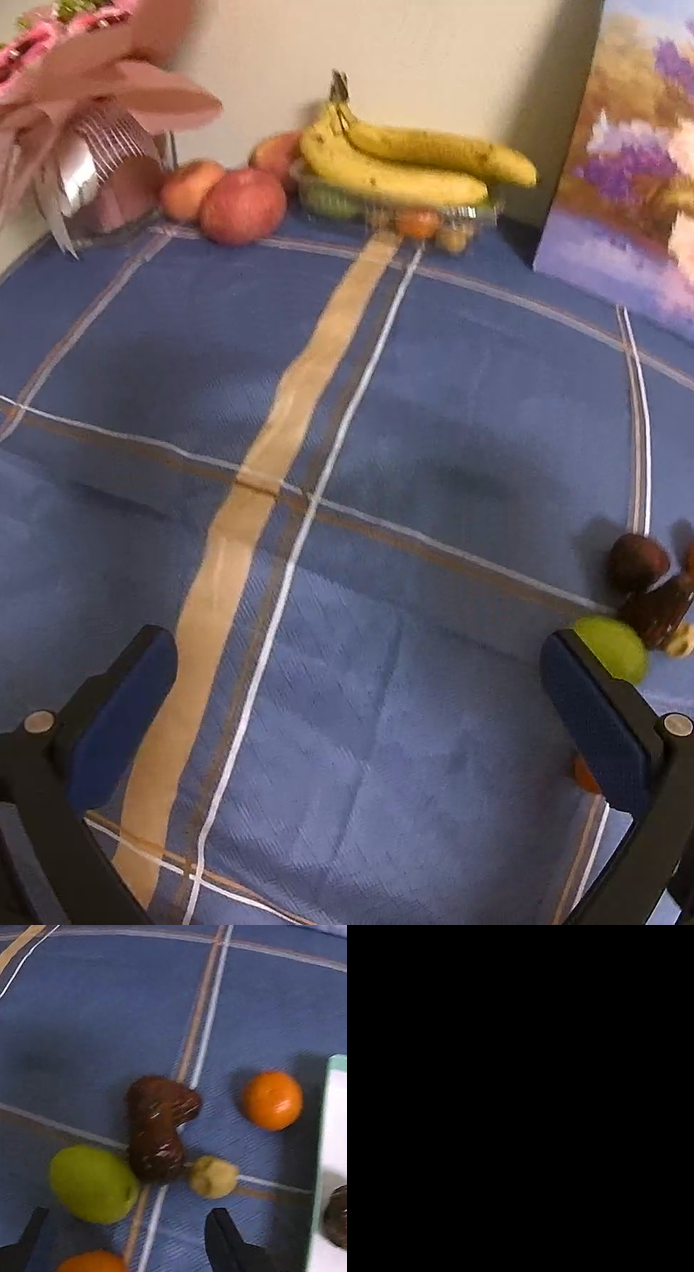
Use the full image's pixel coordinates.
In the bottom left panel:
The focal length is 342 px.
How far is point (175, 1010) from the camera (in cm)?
25.4
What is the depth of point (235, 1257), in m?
0.086
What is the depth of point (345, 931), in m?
0.272
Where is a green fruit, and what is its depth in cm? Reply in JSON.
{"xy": [93, 1185], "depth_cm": 17.0}
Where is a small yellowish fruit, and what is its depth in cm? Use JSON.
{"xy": [213, 1177], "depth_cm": 17.4}
